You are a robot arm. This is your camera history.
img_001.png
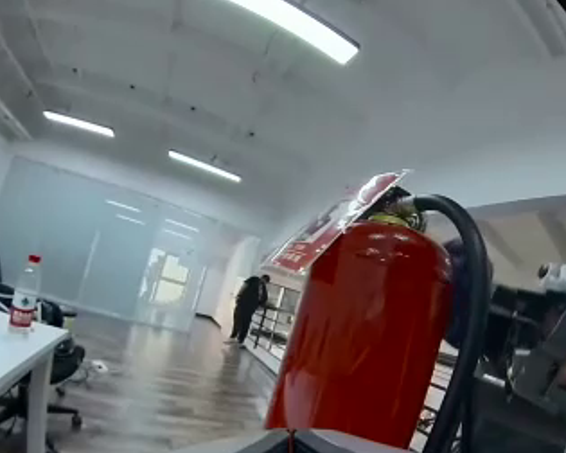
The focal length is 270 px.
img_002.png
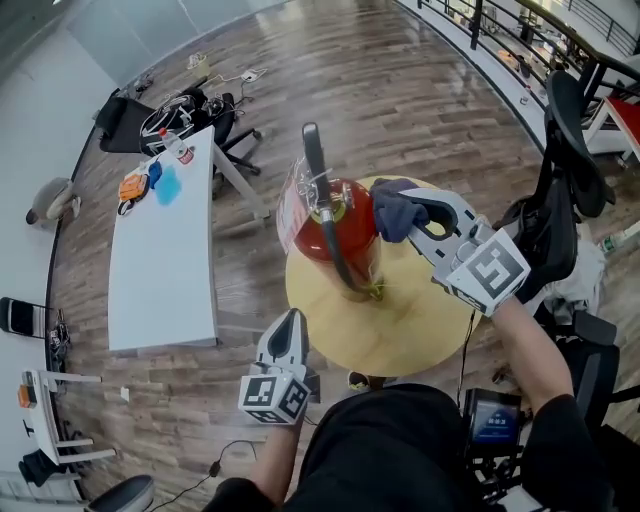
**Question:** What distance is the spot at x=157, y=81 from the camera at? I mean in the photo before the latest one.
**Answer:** roughly 4.0 metres

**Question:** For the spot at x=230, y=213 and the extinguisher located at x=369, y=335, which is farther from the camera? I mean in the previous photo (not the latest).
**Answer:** the spot at x=230, y=213

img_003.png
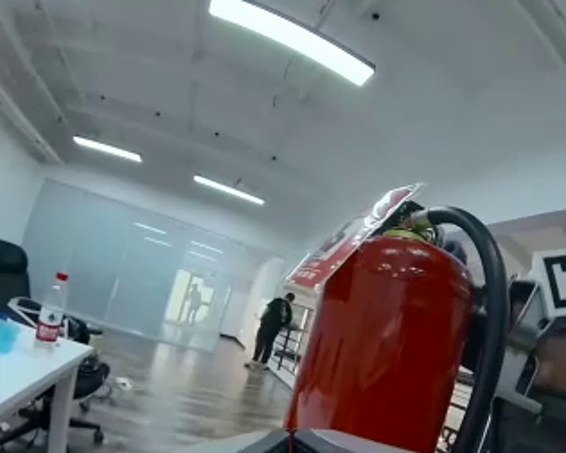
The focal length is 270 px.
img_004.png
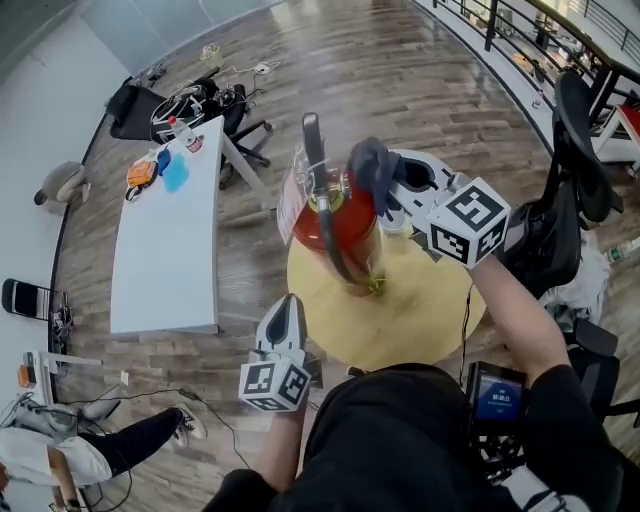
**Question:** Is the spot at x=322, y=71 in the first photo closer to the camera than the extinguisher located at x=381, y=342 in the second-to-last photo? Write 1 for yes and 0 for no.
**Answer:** 0

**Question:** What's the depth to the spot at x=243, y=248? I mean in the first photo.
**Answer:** roughly 5.6 metres

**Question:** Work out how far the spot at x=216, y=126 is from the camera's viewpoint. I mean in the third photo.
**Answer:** roughly 4.6 metres

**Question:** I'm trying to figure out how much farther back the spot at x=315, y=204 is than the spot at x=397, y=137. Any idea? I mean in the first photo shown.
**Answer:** roughly 1.3 metres

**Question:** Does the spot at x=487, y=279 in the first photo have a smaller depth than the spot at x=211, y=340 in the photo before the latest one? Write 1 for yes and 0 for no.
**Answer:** 1

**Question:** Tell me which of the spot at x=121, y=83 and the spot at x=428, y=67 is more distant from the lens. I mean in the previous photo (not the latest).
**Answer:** the spot at x=121, y=83

